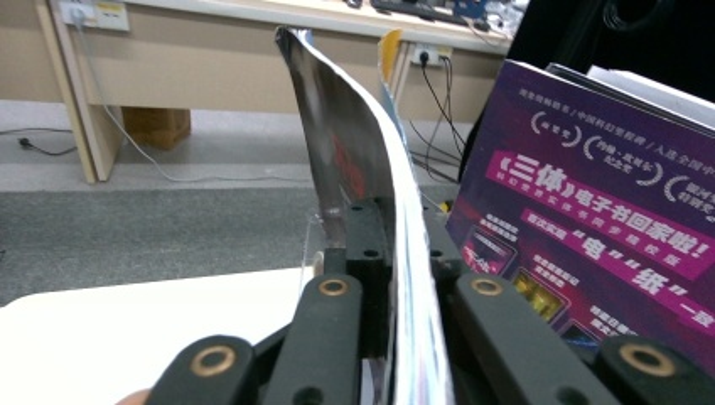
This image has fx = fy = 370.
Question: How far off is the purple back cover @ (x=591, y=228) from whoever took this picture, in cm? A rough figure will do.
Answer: About 22 centimetres

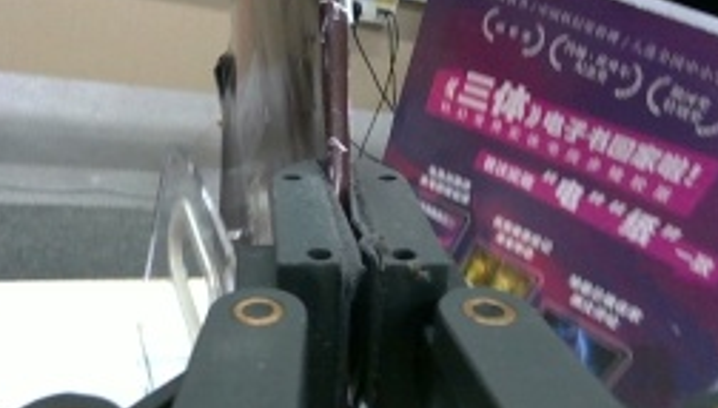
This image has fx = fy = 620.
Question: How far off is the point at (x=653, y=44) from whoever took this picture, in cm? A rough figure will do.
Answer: About 25 centimetres

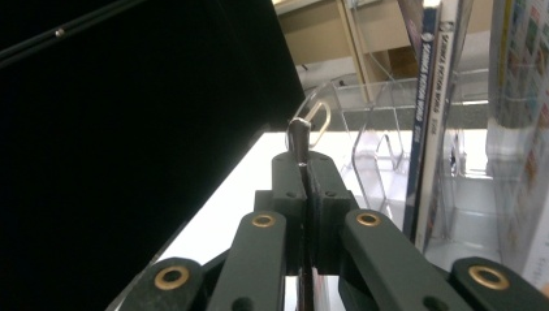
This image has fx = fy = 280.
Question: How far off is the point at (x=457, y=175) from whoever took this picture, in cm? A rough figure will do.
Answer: About 36 centimetres

